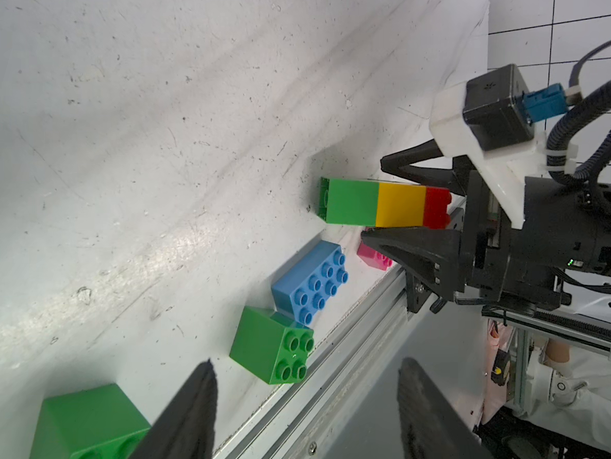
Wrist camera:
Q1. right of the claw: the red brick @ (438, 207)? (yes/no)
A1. Yes

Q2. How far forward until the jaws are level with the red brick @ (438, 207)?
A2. 16.8 centimetres

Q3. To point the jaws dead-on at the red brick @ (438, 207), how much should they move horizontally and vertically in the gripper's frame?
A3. Right: 11.2 centimetres and down: 5.2 centimetres

